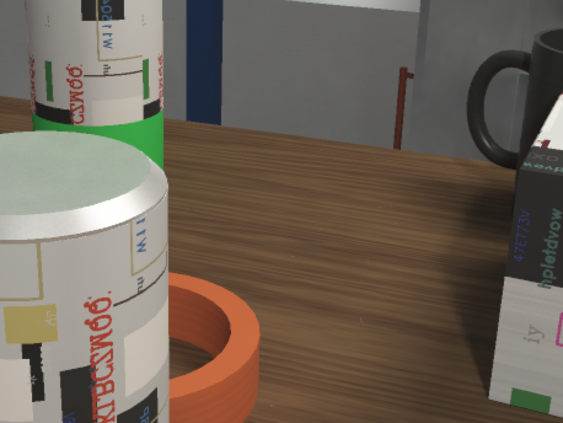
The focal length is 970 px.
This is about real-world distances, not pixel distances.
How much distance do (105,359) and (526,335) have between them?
182 mm

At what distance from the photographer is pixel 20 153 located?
244mm

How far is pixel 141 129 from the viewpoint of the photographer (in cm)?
54.3

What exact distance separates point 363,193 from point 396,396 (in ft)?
0.68

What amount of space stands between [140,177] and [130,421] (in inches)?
2.35

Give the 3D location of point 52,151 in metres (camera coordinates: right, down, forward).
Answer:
(-0.058, -0.015, 0.246)

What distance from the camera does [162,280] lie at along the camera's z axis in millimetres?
239

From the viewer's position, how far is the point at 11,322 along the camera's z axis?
0.699 feet

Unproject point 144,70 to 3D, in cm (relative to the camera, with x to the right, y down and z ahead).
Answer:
(-7.5, -7.7, 53.1)

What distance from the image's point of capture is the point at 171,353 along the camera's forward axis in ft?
1.28

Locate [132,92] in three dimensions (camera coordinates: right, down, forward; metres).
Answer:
(-0.082, -0.065, 0.530)

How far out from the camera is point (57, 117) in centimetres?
53.0

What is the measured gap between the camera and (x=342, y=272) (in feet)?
1.52

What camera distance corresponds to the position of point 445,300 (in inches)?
17.39

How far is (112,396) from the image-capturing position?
23.1cm
